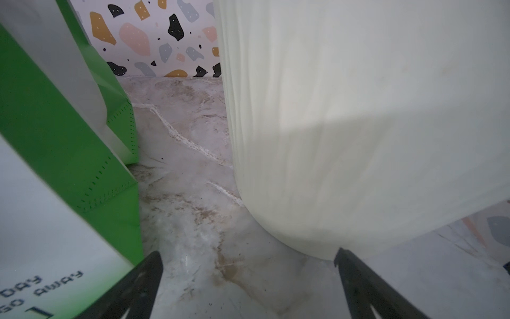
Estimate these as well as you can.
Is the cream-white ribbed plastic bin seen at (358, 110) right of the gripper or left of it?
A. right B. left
A
